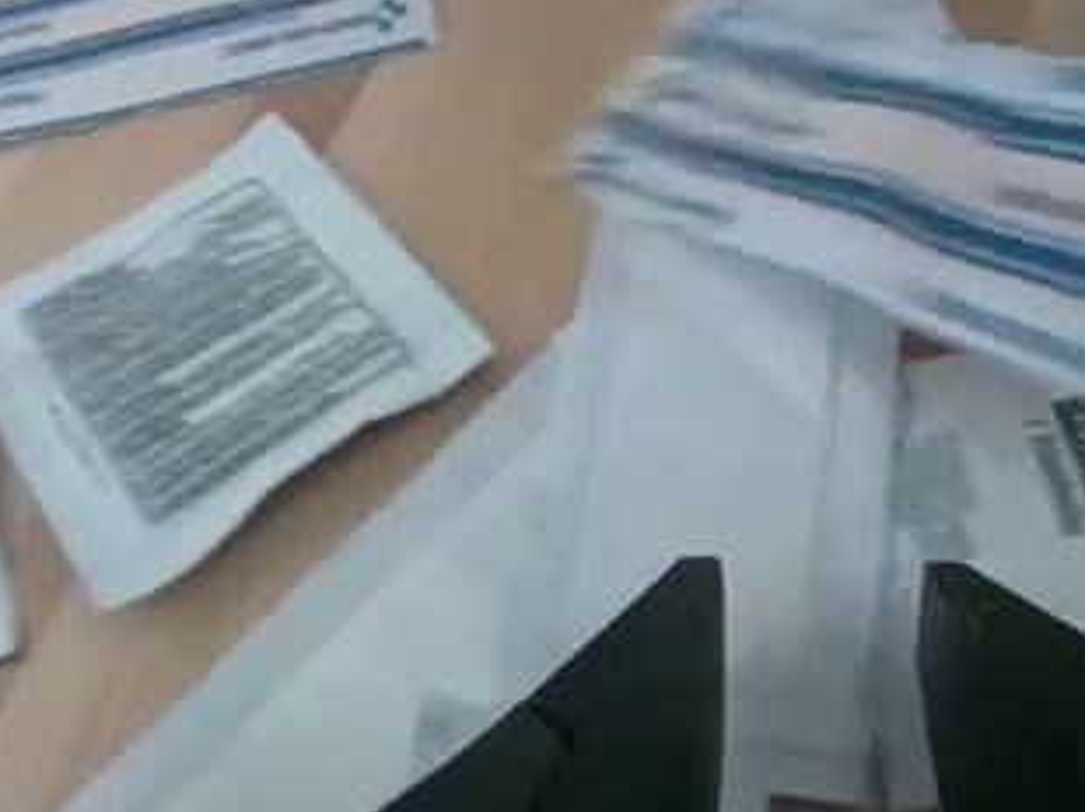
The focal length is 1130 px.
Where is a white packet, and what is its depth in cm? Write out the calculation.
Location: (243, 323)
Edge pixels: (23, 466), (398, 242)
Span in the image = √((398 − 23)² + (466 − 242)²) = 437 px
Real span ≈ 5.3 cm
Depth = focal length × real span / span in the image = 1130 × 5.3 / 437 = 13.7 cm
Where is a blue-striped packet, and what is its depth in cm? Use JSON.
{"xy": [267, 8], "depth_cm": 17.5}
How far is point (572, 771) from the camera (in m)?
0.065
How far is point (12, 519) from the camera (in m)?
0.135
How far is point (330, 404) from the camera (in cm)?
13.7
